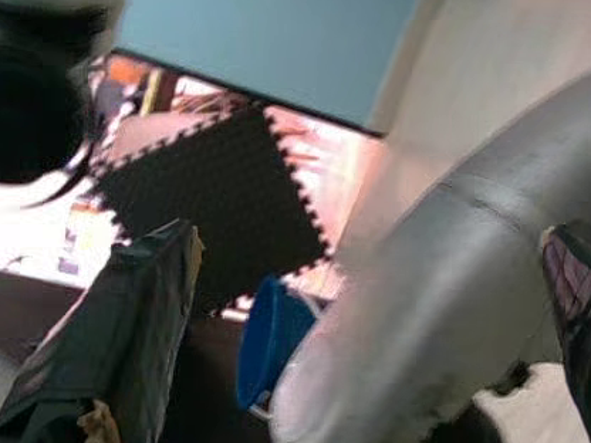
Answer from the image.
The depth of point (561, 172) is 0.206 m.
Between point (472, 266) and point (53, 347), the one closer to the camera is point (53, 347).
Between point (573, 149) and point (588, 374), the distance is 0.144 m.
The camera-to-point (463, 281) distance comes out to 0.202 m.
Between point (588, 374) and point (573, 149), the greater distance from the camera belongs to point (573, 149).
